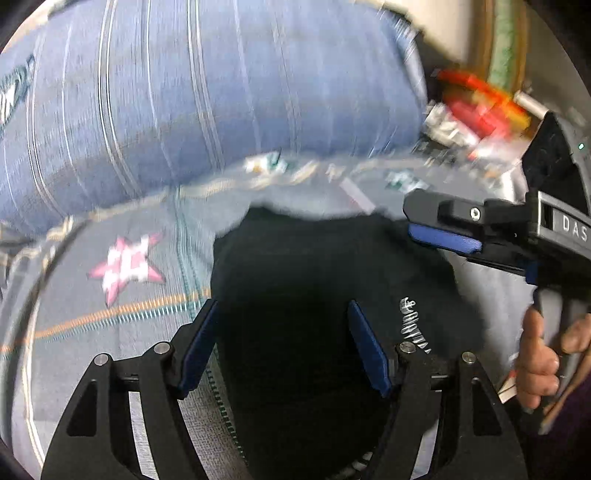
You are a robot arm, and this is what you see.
Of the spot at pixel [138, 340] and the spot at pixel [230, 417], the one with the larger depth is the spot at pixel [138, 340].
The spot at pixel [306, 322] lies at roughly 0.124 m from the camera.
The estimated depth of the spot at pixel [294, 398] from the camera is 0.096 m.
